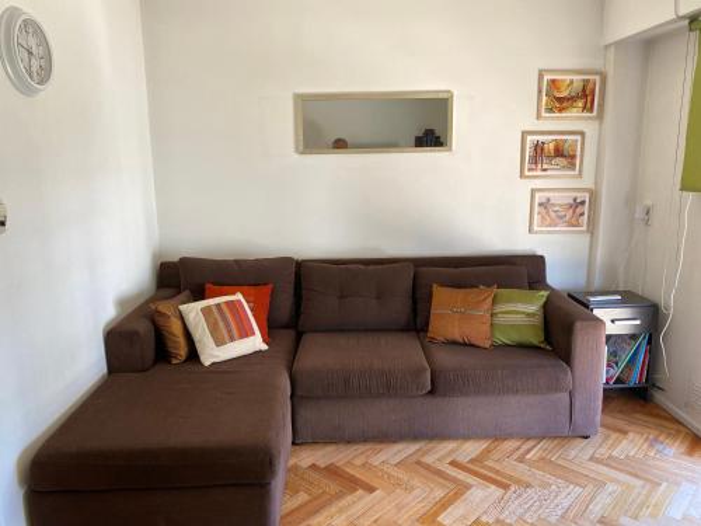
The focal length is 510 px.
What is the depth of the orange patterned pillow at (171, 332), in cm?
257.6
